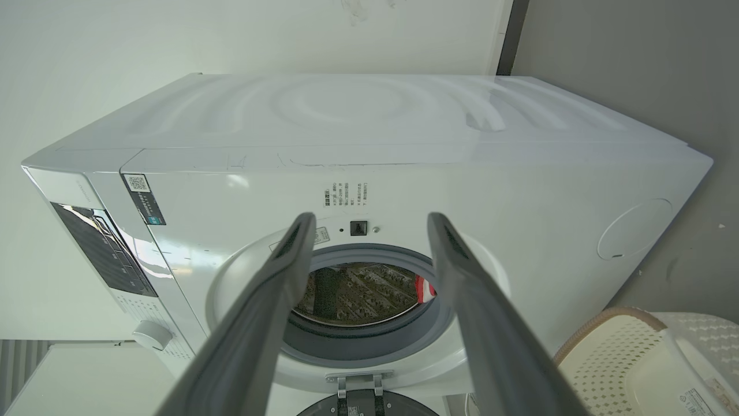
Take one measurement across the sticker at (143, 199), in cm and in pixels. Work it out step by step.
Real span ≈ 6.2 cm
Endpoints: (132, 174), (155, 225)
Span in pixels = √((155 − 132)² + (225 − 174)²) = 56 px
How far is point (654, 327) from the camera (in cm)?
30.8
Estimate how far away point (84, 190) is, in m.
0.294
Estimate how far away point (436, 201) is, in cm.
33.3
